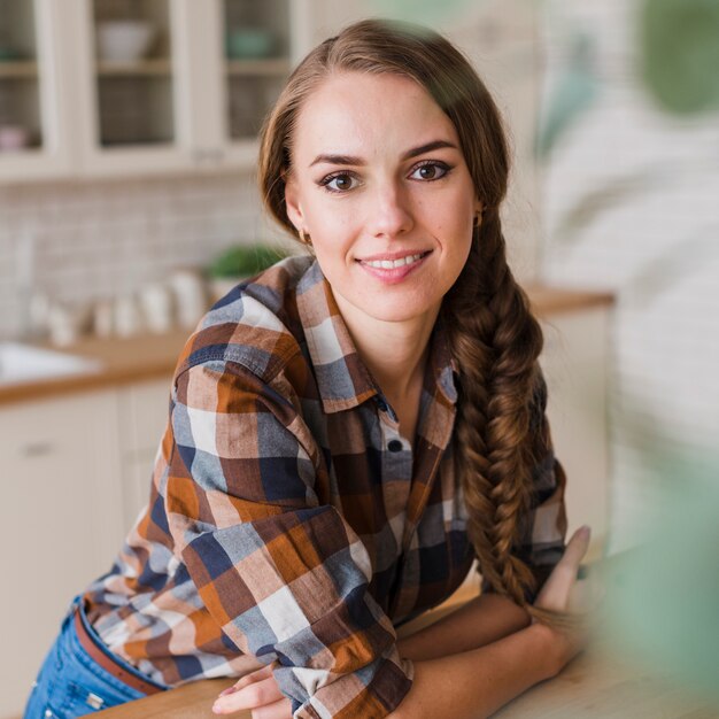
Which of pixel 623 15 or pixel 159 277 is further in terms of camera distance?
pixel 159 277

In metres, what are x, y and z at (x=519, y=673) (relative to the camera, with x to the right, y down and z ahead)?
(0.18, 0.36, 1.31)

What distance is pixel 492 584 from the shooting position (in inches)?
61.9

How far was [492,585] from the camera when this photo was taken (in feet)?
5.18

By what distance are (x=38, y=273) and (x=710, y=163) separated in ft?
12.3

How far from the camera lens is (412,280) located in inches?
52.8

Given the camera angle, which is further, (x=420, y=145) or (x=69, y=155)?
(x=69, y=155)

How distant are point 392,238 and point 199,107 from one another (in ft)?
8.53

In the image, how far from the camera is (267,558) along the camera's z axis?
122 centimetres

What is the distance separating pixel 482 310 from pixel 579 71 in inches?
51.0

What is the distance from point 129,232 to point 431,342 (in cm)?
263

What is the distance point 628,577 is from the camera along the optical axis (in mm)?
281

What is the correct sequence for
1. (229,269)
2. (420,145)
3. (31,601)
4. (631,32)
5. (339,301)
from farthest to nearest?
1. (229,269)
2. (31,601)
3. (339,301)
4. (420,145)
5. (631,32)

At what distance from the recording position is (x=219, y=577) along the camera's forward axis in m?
1.25

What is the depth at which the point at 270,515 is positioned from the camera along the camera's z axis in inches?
48.7

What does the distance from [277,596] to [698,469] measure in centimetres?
100

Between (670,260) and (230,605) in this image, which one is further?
(230,605)

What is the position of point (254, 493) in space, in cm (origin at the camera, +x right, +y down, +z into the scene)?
(-11, 14, 125)

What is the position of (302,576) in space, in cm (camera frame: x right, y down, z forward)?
(-6, 23, 122)

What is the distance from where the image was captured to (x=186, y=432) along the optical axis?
1296 mm

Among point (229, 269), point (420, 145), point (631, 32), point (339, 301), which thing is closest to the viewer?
point (631, 32)

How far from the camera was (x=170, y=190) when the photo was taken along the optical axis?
4.11m

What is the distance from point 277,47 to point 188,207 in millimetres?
652
